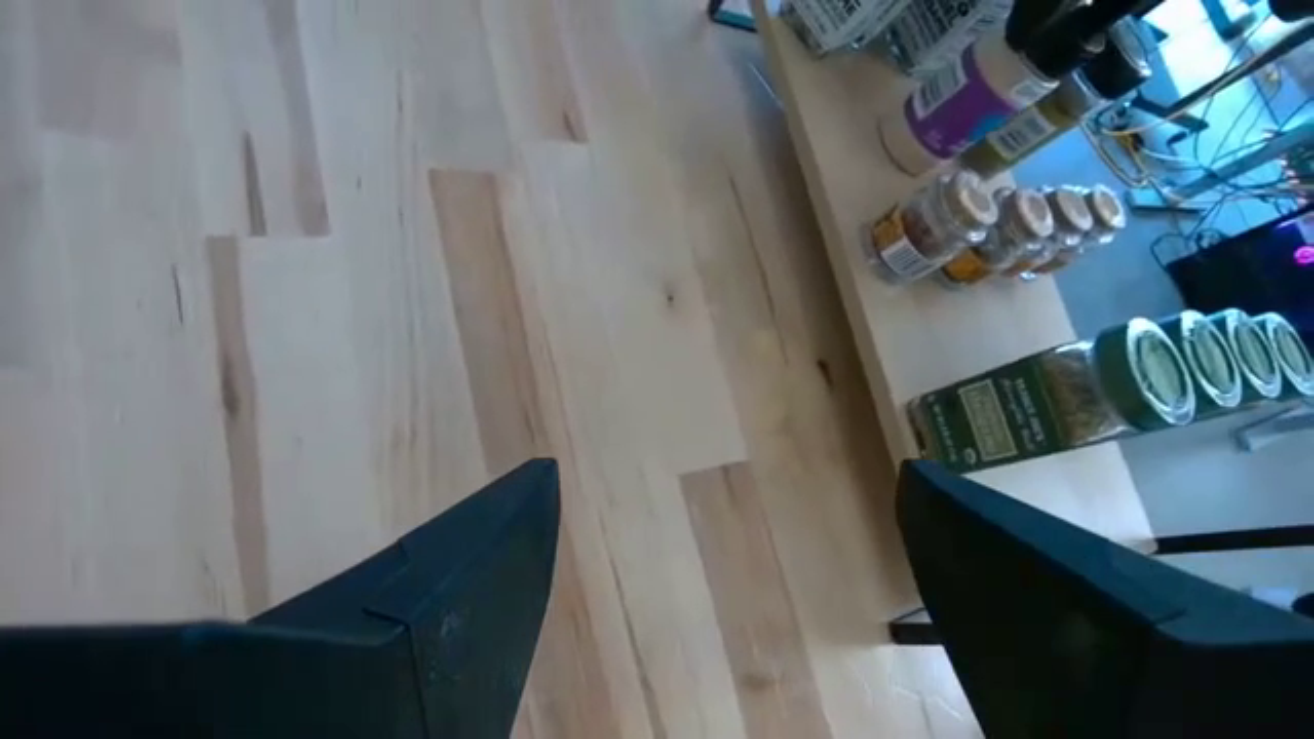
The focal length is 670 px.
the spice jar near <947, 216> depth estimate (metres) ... 0.324
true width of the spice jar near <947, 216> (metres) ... 0.036
